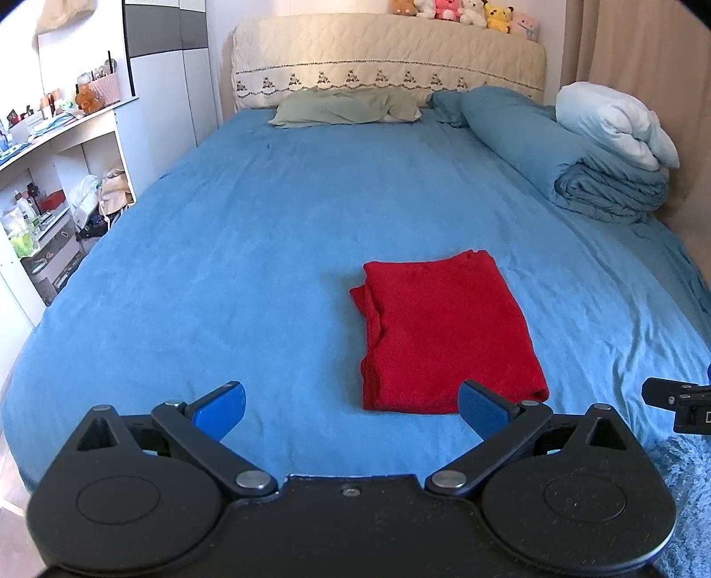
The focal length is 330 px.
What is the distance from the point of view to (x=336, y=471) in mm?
294

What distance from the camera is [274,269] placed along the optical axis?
0.526 metres

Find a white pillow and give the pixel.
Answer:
(618,125)

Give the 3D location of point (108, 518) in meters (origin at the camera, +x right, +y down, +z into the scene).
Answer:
(-0.045, 0.039, 0.039)

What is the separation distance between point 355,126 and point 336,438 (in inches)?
49.24

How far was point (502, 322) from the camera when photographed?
0.418 metres

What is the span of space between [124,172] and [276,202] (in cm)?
76.5

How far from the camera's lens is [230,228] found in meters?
0.630

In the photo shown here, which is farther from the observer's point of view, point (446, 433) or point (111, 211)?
point (111, 211)

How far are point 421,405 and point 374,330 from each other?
0.374ft

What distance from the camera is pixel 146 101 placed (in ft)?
3.111

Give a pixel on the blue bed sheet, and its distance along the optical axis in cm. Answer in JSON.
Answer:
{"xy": [249, 249], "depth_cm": 57.1}

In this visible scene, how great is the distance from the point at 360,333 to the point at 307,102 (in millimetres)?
1302

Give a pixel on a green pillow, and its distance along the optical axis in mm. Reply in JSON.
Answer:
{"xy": [347, 107], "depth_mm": 1266}

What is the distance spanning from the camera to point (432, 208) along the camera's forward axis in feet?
2.241

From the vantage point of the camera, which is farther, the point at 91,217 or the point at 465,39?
the point at 465,39

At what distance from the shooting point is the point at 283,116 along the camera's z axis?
127.6 cm

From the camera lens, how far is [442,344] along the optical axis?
1.318 feet

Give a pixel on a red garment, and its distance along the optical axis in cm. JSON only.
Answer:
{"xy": [449, 338], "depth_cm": 40.9}

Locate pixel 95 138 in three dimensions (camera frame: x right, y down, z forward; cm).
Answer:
(-102.9, -67.3, 89.3)

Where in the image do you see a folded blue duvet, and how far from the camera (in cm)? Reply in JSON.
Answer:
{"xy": [573, 156], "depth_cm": 62.4}

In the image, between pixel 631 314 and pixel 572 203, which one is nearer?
pixel 631 314

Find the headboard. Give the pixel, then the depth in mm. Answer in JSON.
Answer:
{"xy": [387, 58], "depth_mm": 1387}
